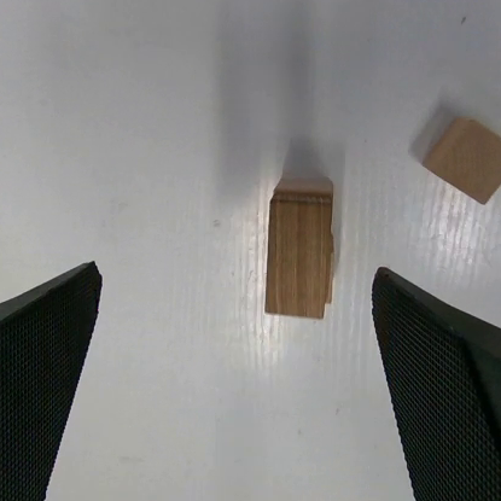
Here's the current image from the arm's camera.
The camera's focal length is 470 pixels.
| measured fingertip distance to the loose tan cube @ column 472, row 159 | 13.8cm |
